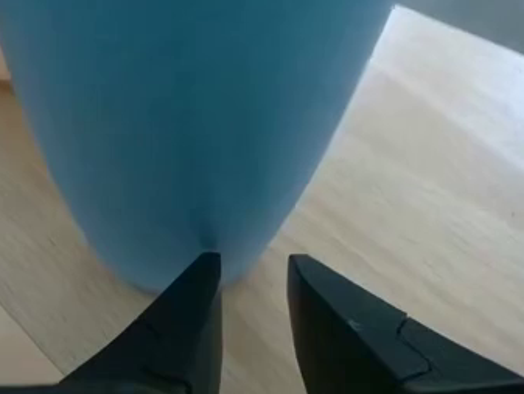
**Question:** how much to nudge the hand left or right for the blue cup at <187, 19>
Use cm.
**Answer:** 1.5 centimetres to the left

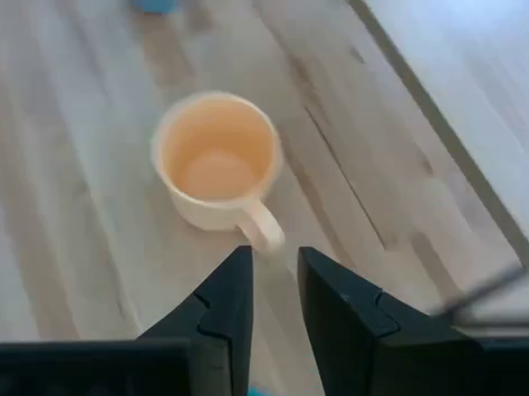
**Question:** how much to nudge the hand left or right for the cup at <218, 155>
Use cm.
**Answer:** 4.0 centimetres to the left

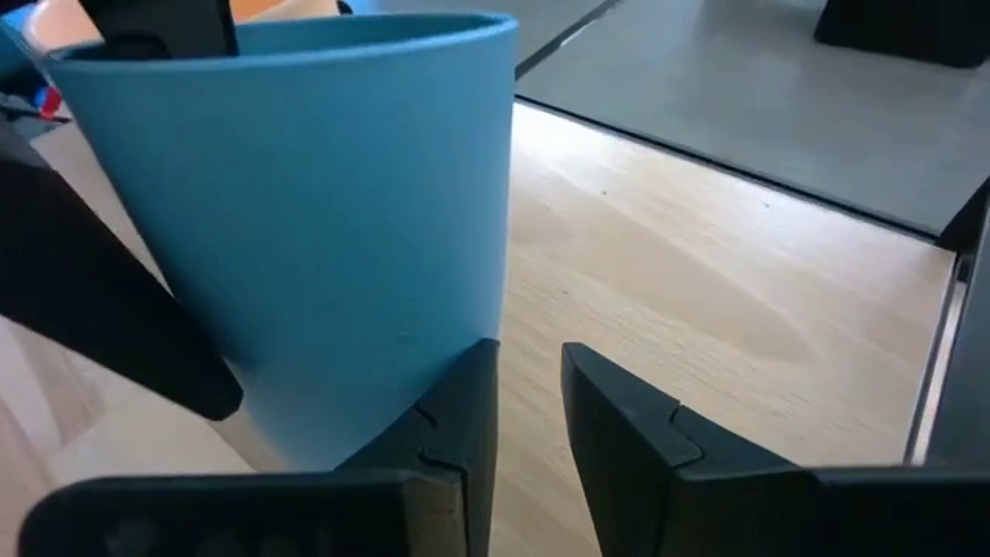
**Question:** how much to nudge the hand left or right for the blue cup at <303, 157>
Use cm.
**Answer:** 3.6 centimetres to the left

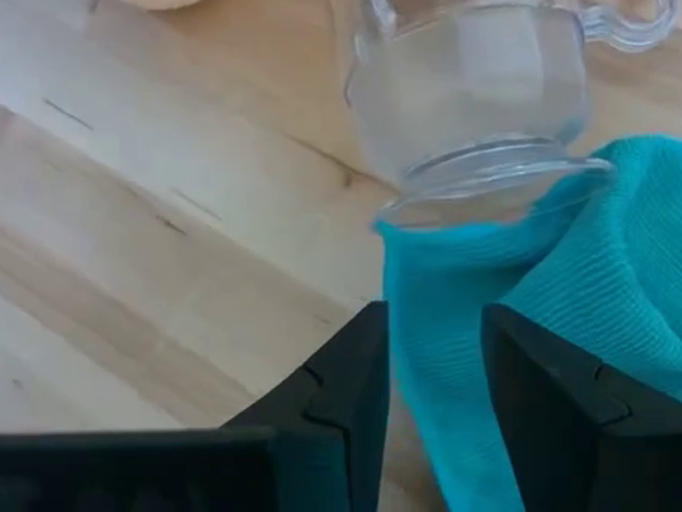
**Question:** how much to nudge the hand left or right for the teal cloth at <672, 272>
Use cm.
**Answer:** 7.1 centimetres to the right

